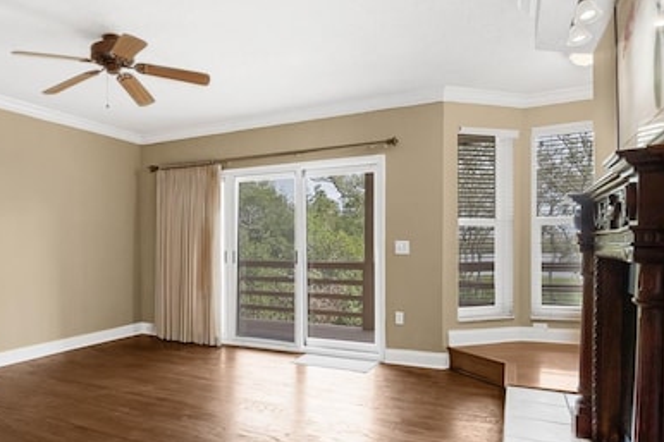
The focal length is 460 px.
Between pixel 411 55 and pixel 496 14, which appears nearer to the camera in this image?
pixel 496 14

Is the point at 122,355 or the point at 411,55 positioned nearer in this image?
the point at 411,55

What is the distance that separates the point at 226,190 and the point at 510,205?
3.09 meters

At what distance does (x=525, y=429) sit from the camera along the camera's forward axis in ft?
9.33

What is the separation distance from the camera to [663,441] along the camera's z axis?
1415mm

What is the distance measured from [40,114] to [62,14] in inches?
90.7

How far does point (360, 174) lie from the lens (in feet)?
16.5

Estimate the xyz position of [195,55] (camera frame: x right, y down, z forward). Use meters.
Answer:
(-1.08, -1.28, 3.49)

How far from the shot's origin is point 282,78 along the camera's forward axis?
4.10 meters

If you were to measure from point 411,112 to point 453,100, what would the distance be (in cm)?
38

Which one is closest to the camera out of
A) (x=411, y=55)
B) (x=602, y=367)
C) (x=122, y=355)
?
(x=602, y=367)

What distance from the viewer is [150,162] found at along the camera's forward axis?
5.85 meters

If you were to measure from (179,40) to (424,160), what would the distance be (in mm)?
2556

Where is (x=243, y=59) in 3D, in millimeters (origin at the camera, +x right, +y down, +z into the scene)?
(-724, -1274, 3621)

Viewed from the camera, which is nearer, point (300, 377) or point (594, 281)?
point (594, 281)

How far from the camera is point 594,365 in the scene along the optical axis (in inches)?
104

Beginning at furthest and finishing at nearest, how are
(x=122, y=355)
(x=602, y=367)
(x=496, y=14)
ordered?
(x=122, y=355) > (x=496, y=14) > (x=602, y=367)

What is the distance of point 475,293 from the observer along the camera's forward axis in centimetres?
493

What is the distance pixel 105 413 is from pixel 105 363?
1431mm

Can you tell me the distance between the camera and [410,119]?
4.77 m

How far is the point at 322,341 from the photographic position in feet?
16.8

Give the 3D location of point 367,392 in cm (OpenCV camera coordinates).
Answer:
(25, 140, 377)

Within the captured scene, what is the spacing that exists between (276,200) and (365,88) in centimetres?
162
